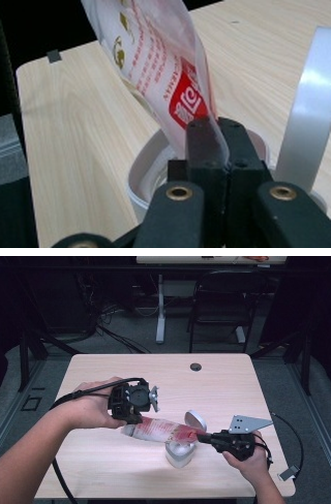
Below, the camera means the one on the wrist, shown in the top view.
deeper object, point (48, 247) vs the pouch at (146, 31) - Point (48, 247)
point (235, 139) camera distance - 9.9 centimetres
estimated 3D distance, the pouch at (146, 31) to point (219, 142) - 5.7 centimetres
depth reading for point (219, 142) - 9.2 centimetres
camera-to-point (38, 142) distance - 38.6 centimetres
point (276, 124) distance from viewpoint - 33.6 centimetres
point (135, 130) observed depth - 37.0 centimetres
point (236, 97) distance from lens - 38.7 centimetres
